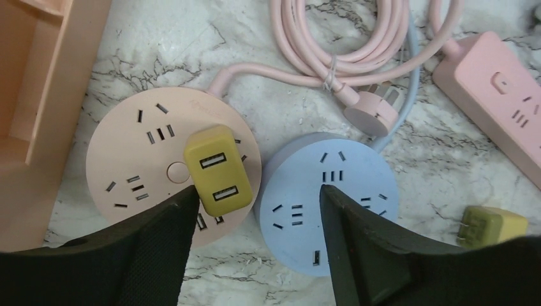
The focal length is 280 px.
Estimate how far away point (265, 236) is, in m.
0.197
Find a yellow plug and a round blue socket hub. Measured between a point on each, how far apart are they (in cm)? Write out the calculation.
Yellow plug: pixel (217, 171), depth ≈ 13.7 cm
Round blue socket hub: pixel (303, 191), depth ≈ 19.5 cm
Difference across the image ≈ 5.2 cm
Depth difference = 19.5 - 13.7 = 5.8 cm
Total distance = √(difference across the image² + depth difference²) = √(5.2² + 5.8²) = 7.8 cm
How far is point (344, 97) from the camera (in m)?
0.194
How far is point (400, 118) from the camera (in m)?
0.218
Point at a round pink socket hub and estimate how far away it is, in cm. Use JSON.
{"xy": [134, 159], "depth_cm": 16.9}
